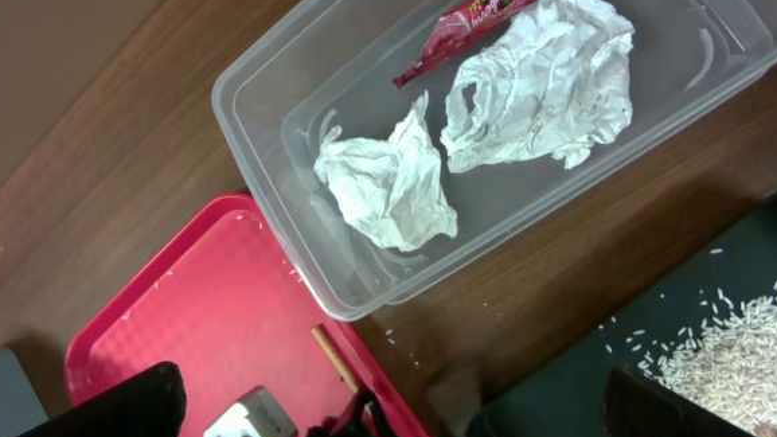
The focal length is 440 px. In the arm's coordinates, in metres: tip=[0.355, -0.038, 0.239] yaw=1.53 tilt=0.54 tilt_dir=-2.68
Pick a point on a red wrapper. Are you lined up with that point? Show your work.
Red wrapper: pixel (469, 19)
Spot straight below the gripper: (485, 284)
Error right in the picture ≈ -0.007 m
Error up in the picture ≈ 0.193 m
Picture right, in the arm's axes = (cos(yaw), sin(yaw)) = (cos(1.53), sin(1.53)) = (0.041, 0.999)
Picture up, in the arm's axes = (-sin(yaw), cos(yaw)) = (-0.999, 0.041)
Move = error right × picture right + error up × picture up = -0.007 × (0.041, 0.999) + 0.193 × (-0.999, 0.041) = (-0.193, 0.001) m
Target = tip + move = (0.355, -0.038) + (-0.193, 0.001) = (0.162, -0.037) m
Length of the move = √((-0.193)² + 0.001²) = 0.193 m
Lined up (within 0.02 m)? 0.193 ≥ 0.02, so no
